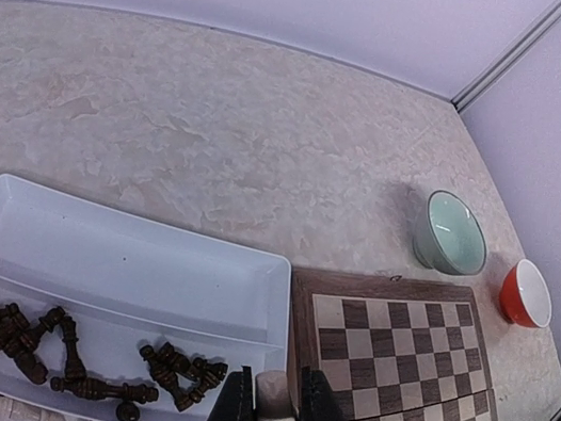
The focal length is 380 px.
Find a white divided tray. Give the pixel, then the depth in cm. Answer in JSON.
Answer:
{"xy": [129, 263], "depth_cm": 30.1}

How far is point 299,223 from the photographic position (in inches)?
16.32

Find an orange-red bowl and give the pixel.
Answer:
(522, 293)

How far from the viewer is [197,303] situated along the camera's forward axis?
31.3 cm

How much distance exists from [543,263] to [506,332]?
28.9cm

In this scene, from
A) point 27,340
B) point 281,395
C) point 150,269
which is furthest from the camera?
point 150,269

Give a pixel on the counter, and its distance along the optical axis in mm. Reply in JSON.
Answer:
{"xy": [194, 125], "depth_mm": 411}

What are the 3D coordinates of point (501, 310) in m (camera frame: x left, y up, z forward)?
(-0.358, -0.164, 0.525)

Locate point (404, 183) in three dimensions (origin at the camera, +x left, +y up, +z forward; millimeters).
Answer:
(-188, 40, 549)

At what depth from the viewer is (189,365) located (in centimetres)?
27.4

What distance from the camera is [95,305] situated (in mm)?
271

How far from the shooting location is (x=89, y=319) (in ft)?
0.862

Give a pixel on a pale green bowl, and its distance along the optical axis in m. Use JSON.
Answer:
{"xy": [449, 233], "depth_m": 0.491}

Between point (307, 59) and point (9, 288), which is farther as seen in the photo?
point (307, 59)

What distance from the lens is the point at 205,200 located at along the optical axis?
371 millimetres

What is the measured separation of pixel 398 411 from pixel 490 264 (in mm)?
355

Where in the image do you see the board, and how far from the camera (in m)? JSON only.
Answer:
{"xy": [407, 359], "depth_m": 0.359}

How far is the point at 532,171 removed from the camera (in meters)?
0.712

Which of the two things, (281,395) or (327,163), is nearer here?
(281,395)

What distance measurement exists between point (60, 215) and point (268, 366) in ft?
0.728

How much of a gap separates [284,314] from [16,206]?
252 millimetres

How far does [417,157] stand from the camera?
23.96 inches
